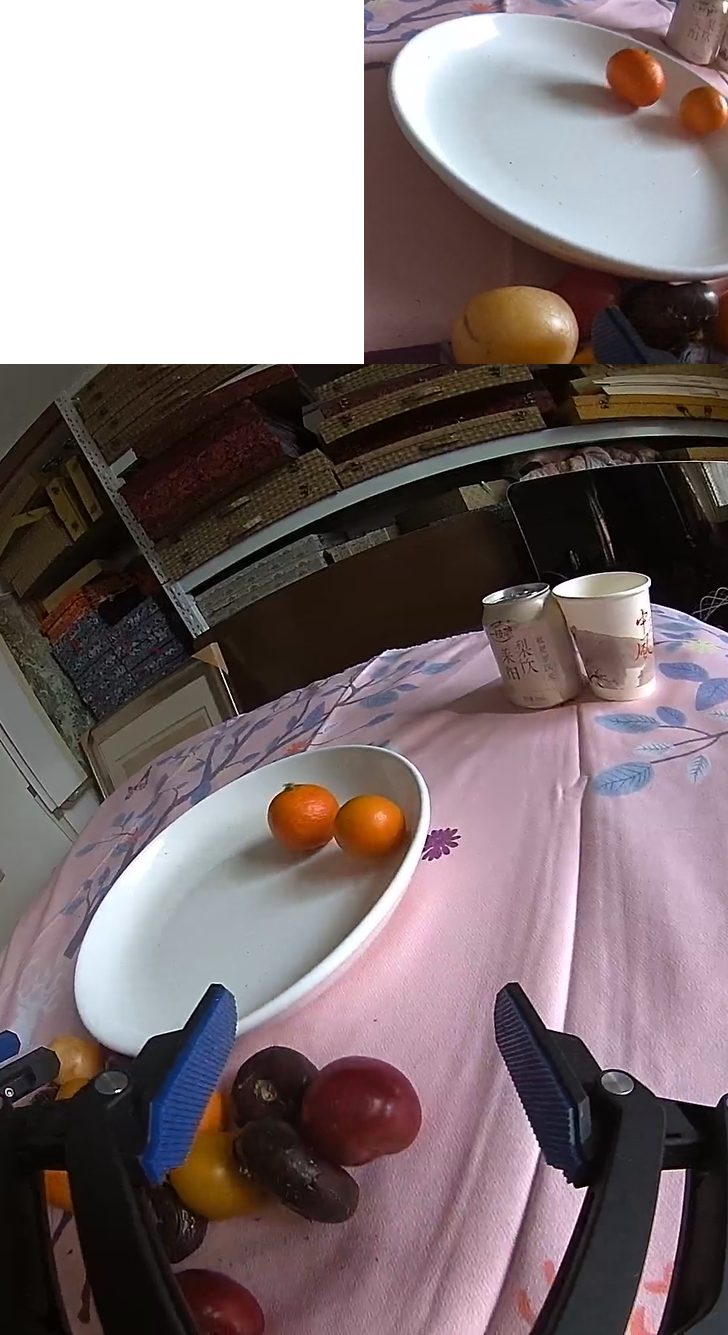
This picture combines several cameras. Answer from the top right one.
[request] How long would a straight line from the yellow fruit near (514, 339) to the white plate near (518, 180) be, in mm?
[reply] About 102 millimeters apart.
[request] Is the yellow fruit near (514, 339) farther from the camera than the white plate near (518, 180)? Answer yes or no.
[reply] no
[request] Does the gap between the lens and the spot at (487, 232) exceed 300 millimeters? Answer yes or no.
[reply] no
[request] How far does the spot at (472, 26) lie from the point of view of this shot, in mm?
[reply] It's about 283 millimeters away.
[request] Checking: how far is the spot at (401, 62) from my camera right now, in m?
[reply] The spot at (401, 62) sits about 0.209 meters away.
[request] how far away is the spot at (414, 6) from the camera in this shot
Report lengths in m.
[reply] Roughly 0.374 meters.
